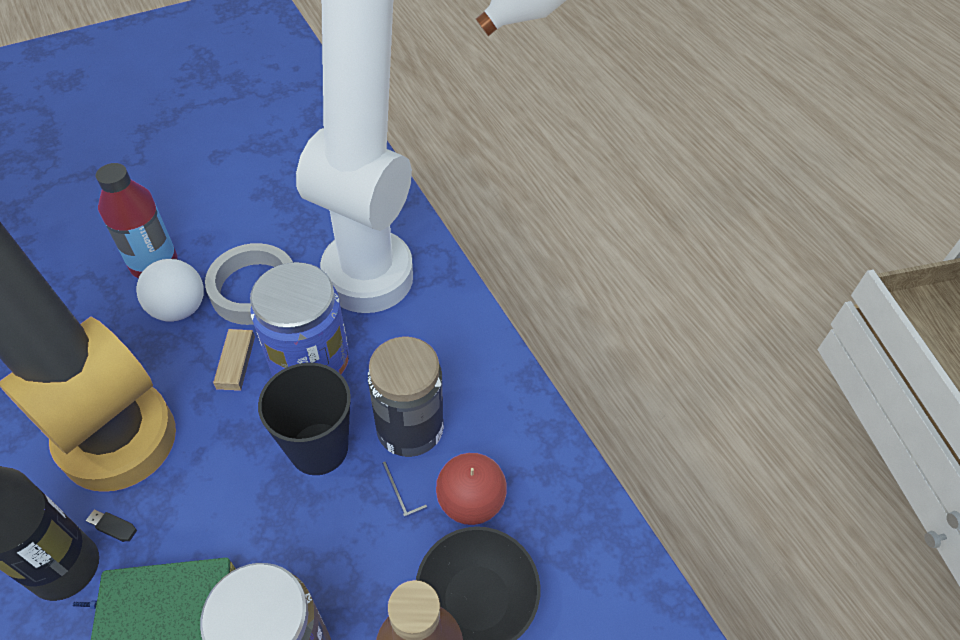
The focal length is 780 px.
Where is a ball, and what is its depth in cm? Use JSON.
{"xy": [170, 290], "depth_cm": 80.4}
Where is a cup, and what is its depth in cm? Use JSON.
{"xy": [308, 414], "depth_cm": 76.4}
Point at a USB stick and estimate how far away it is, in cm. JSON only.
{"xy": [112, 525], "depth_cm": 70.8}
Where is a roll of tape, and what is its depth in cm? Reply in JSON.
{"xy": [232, 265], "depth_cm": 88.7}
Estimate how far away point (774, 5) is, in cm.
245.0
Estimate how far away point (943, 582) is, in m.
1.383
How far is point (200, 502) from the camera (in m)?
0.731
